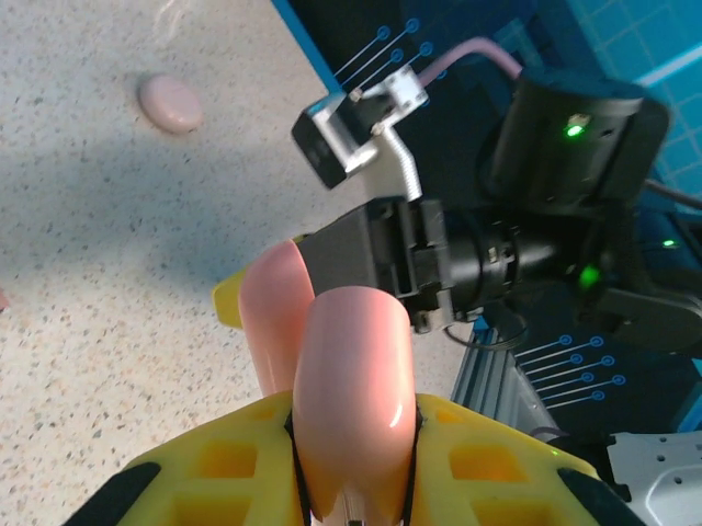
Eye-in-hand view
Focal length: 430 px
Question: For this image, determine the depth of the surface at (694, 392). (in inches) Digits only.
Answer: 24.1

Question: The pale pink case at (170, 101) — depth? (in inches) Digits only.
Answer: 13.0

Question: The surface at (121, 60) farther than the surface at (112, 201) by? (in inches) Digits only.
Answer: 2.2

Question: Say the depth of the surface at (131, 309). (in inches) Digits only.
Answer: 10.1

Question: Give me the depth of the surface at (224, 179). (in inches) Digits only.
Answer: 14.4

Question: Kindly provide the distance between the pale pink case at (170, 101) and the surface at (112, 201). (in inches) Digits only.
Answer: 4.0

